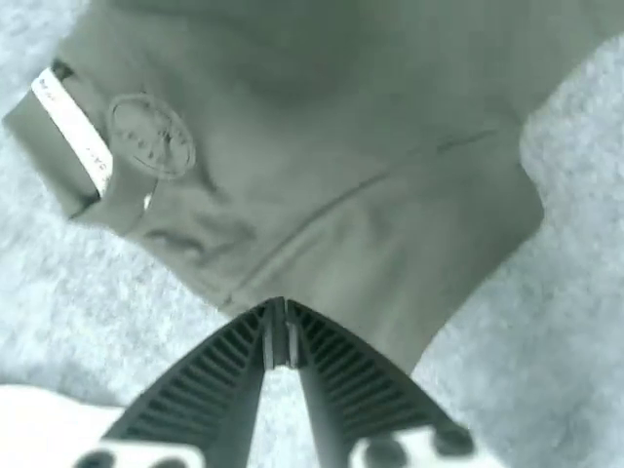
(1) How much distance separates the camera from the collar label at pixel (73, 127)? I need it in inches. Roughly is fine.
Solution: ~7 inches.
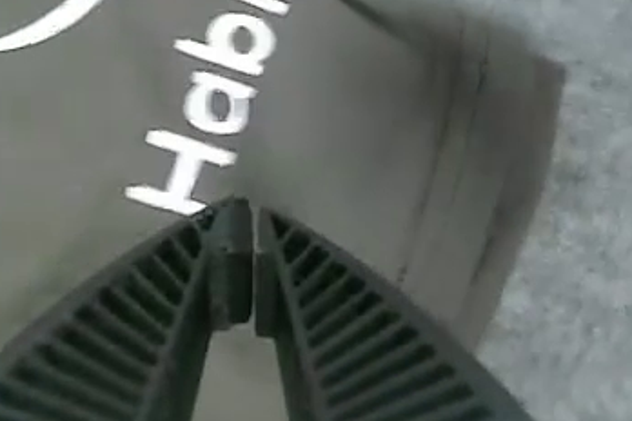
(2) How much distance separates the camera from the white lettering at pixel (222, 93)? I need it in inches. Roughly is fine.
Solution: ~8 inches.
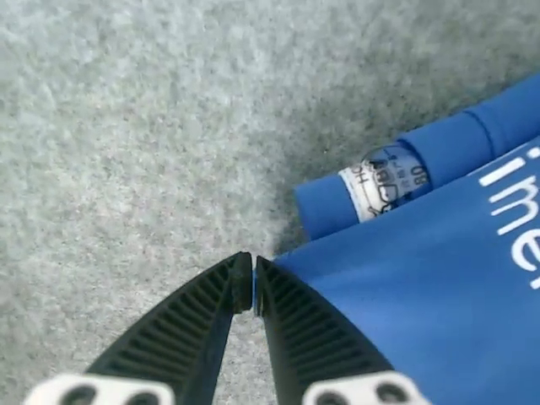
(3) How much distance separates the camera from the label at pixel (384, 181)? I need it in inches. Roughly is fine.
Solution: ~5 inches.
